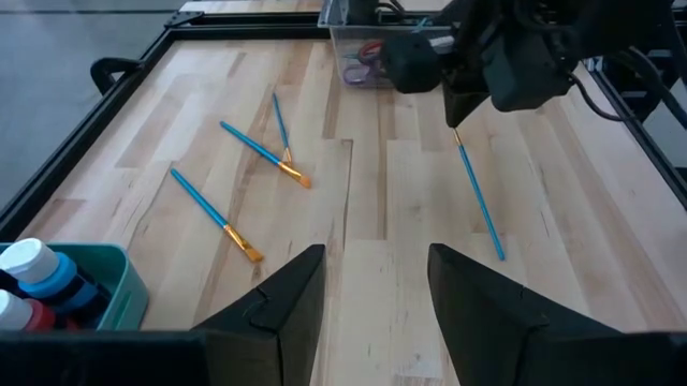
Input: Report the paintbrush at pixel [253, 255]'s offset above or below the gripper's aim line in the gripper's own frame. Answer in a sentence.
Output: The up/down offset of the paintbrush at pixel [253, 255] from the tool axis, in the gripper's frame, is 4.8 inches down.
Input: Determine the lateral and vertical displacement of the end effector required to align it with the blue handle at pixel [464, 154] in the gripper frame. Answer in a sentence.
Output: The gripper should go 5.4 inches to the right and 1.8 inches down.
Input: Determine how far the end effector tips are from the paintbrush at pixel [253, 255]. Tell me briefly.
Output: Estimated at 10.5 inches.
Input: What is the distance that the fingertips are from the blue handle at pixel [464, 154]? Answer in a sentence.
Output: I'd put it at 14.2 inches.
